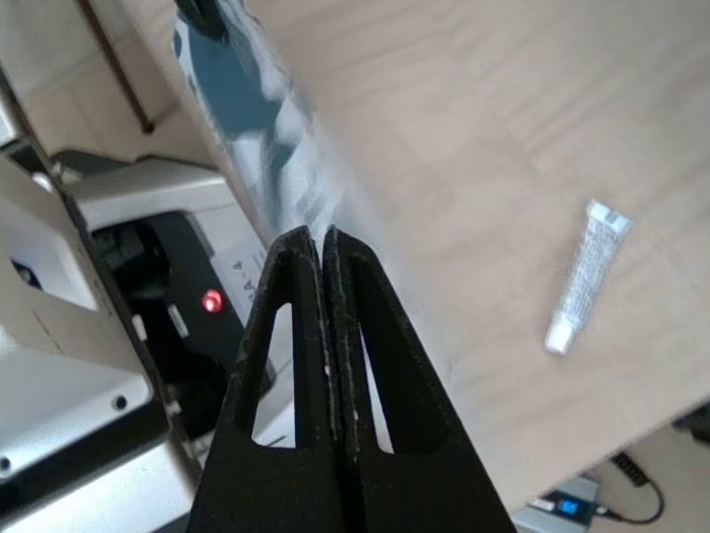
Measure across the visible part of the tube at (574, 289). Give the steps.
Real size ≈ 7.3 cm
Endpoints: (547, 349), (612, 210)
Apparent size = √((612 − 547)² + (349 − 210)²) = 153 px
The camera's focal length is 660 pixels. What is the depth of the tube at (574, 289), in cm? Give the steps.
Distance = focal length × real size ÷ apparent size = 660 × 7.3 ÷ 153 = 31.5 cm
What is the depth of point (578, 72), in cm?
33.0
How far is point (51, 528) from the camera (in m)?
0.462
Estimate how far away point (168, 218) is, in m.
0.903
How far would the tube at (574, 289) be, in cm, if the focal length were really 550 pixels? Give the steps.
Distance = focal length × real size ÷ apparent size = 550 × 7.3 ÷ 153 = 26.2 cm
